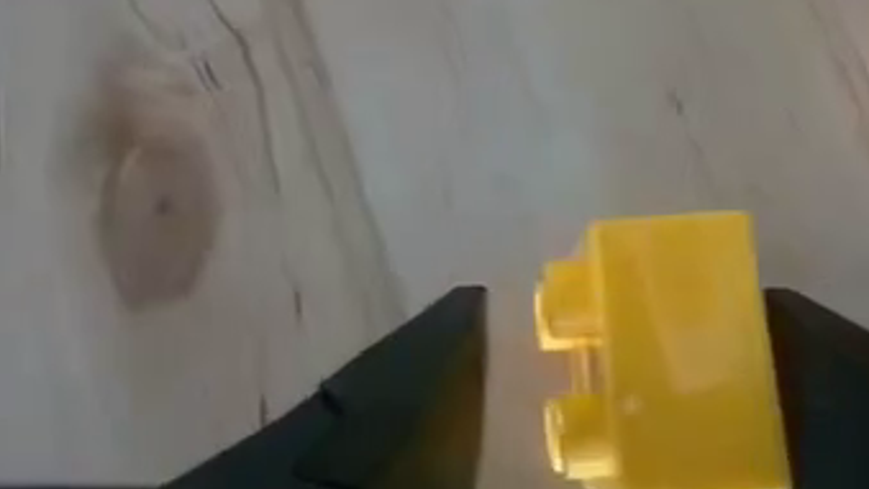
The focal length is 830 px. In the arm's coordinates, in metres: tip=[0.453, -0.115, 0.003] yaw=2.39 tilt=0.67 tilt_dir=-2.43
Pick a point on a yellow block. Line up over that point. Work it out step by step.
Yellow block: pixel (670, 354)
Where the gripper would land: (636, 331)
Error right in the image: about 0.001 m
Error up in the image: about -0.005 m
Image right, in the arm's axes = (cos(yaw), sin(yaw)) = (cos(2.39), sin(2.39)) = (-0.731, 0.683)
Image up, in the arm's axes = (-sin(yaw), cos(yaw)) = (-0.683, -0.731)
Move = error right * image right + error up * image up = 0.001 * (-0.731, 0.683) + (-0.005) * (-0.683, -0.731) = (0.003, 0.004) m
Target = tip + move = (0.453, -0.115) + (0.003, 0.004) = (0.456, -0.111) m
Length of the move = sqrt(0.003^2 + 0.004^2) = 0.005 m
Lined up before the move (within 0.02 m)? 0.005 < 0.02, so yes
